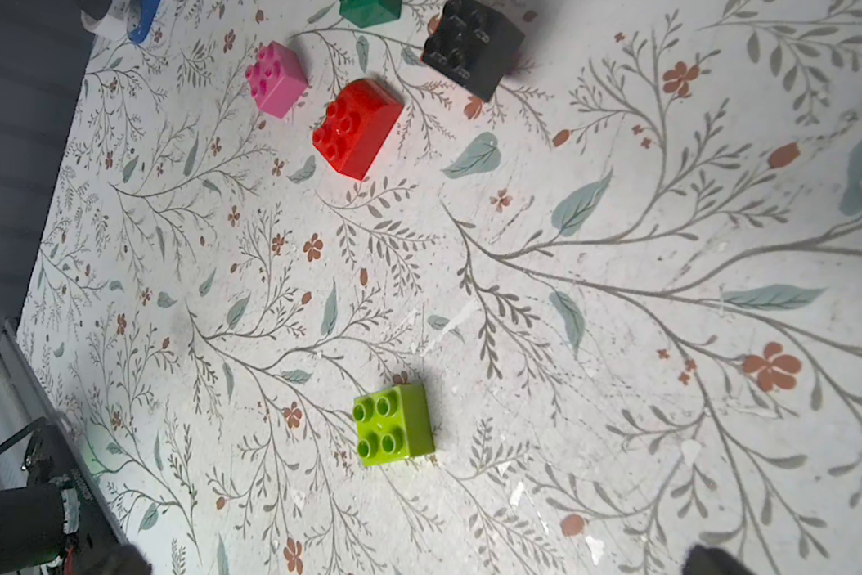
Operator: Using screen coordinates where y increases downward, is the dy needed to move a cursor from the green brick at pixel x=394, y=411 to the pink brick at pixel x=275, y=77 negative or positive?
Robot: negative
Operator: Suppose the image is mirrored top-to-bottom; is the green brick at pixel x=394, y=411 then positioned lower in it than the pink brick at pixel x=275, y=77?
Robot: no
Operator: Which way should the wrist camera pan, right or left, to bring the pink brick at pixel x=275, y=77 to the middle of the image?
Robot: left
